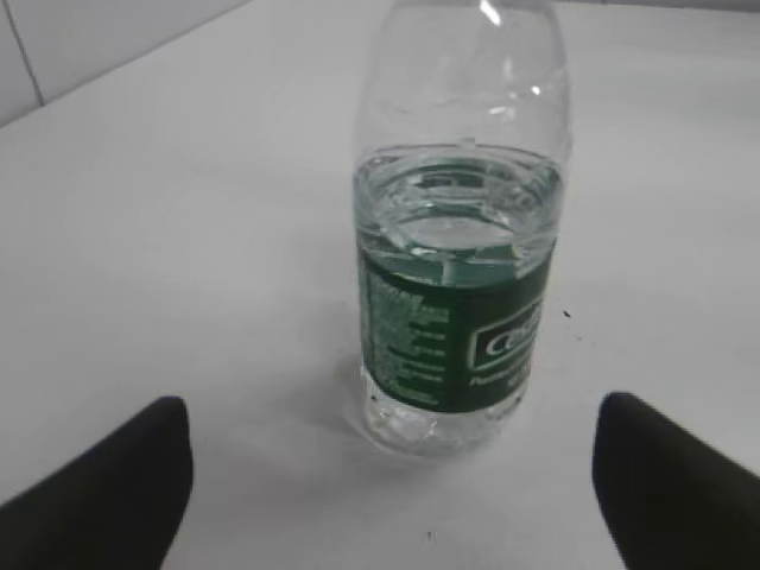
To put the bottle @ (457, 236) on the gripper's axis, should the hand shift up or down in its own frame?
up
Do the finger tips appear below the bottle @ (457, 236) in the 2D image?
yes
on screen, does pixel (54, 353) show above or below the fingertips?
above
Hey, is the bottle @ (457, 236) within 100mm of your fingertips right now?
yes
